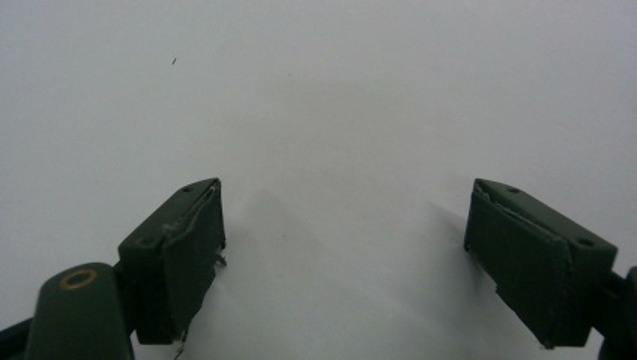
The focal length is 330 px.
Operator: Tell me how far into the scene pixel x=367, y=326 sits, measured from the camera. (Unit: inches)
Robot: About 3.7 inches
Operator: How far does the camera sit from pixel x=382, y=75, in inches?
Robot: About 5.5 inches
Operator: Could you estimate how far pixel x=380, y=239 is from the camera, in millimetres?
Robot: About 105 millimetres
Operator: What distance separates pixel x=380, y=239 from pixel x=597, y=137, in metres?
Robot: About 0.097 metres
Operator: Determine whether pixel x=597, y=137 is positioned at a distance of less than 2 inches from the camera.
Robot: No
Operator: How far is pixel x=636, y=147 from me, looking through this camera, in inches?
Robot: About 4.8 inches
